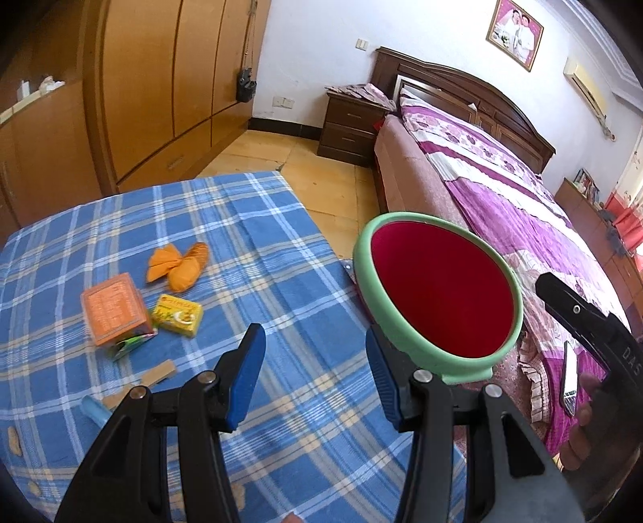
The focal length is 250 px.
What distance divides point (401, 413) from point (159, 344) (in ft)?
0.652

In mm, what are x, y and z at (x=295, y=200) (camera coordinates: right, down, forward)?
(-33, -96, 353)

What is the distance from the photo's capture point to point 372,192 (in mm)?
1555

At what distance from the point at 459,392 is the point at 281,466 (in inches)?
5.70

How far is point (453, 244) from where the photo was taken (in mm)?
359

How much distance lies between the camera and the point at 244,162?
4.931ft

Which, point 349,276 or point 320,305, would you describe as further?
point 349,276

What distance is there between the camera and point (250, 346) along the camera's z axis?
0.096 metres

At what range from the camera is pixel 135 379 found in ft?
0.484

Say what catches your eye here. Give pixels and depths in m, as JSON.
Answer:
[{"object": "orange carton", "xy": [115, 308], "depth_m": 0.135}, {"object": "orange wrapper", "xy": [179, 266], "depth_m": 0.206}, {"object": "yellow packet", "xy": [178, 320], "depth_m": 0.180}, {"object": "blue checked tablecloth", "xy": [261, 233], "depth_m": 0.289}]

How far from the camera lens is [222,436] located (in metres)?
0.142

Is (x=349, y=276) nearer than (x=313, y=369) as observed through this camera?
No

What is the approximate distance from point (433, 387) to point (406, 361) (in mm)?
19

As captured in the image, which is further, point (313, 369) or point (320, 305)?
point (320, 305)

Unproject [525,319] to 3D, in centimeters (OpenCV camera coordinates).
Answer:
(42.9, 10.9, 36.8)

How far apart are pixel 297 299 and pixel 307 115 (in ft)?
6.748

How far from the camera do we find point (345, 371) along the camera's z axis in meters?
0.199

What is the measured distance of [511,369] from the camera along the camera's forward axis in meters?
0.331
